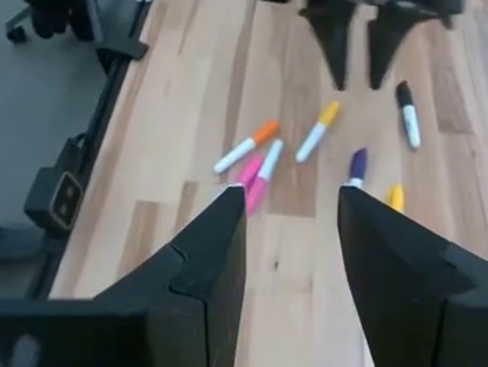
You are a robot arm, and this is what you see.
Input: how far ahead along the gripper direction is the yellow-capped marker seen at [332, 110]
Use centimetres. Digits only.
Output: 37.7
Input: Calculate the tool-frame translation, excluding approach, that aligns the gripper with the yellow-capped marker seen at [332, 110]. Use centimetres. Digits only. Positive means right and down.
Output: (+8.1, +10.4)
